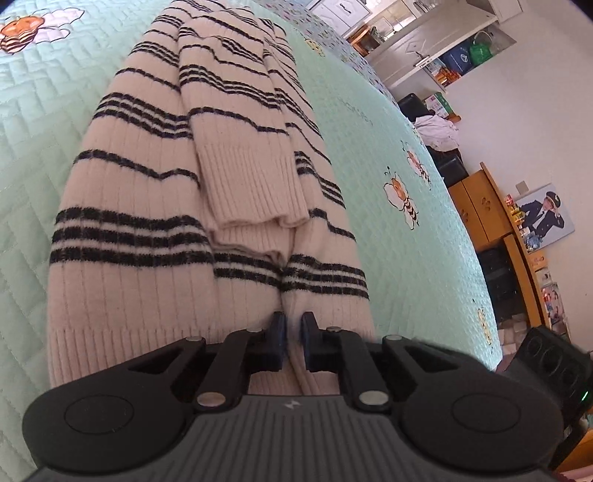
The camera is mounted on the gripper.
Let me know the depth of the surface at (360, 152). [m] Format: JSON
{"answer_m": 0.396}
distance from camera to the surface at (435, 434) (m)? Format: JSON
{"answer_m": 0.044}
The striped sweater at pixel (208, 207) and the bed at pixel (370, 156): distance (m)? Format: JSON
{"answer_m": 0.353}
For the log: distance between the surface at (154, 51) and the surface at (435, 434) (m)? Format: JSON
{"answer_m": 0.268}
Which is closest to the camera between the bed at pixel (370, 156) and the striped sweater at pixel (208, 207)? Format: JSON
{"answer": "striped sweater"}
